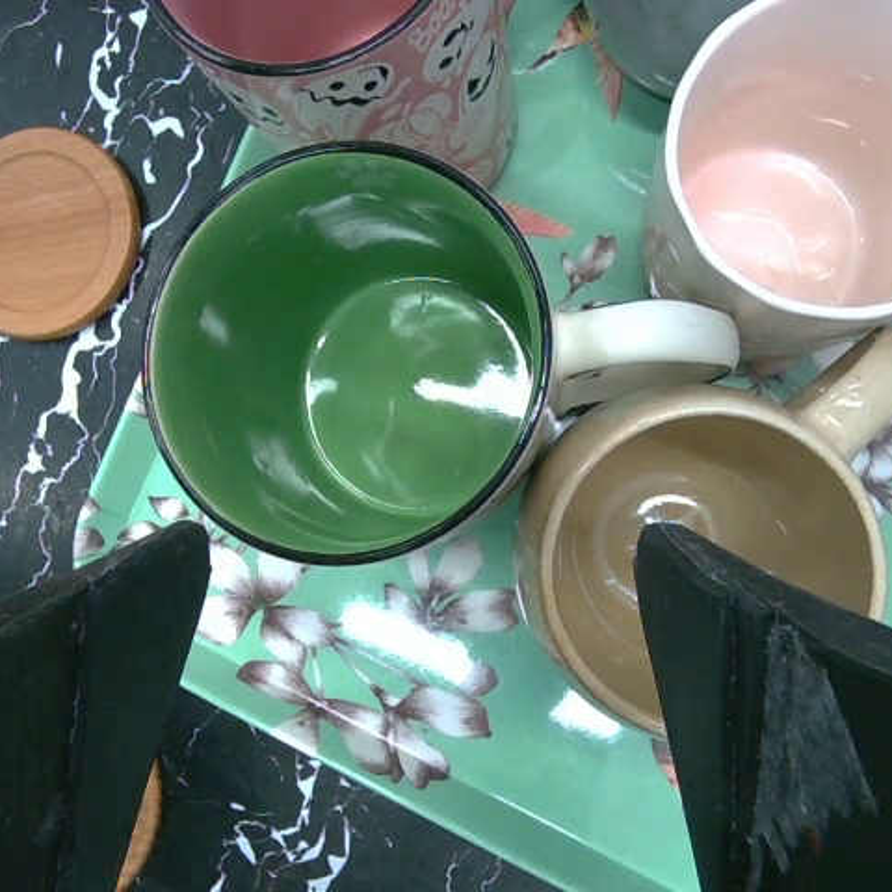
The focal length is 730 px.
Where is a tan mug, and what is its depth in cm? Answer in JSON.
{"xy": [746, 469], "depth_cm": 21.8}
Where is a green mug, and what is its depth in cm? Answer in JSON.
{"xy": [361, 367], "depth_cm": 27.5}
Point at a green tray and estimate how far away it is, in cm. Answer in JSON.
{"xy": [404, 669], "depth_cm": 28.0}
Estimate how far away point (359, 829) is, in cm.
28.5
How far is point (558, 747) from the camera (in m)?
0.272
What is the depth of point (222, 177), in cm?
30.2
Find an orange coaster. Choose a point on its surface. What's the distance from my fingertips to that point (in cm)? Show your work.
Where the fingertips would meet: pixel (420, 535), depth ≈ 14.9 cm
Orange coaster: pixel (43, 222), depth ≈ 30.5 cm
Forward = object depth - fingertip depth = 30.5 - 14.9 = 15.6 cm
Right of the fingertips ≈ -16.8 cm
Down from the fingertips ≈ -11.4 cm
Straight-line distance = √(forward² + right² + down²) = √(15.6² + (-16.8)² + (-11.4)²) = 25.6 cm
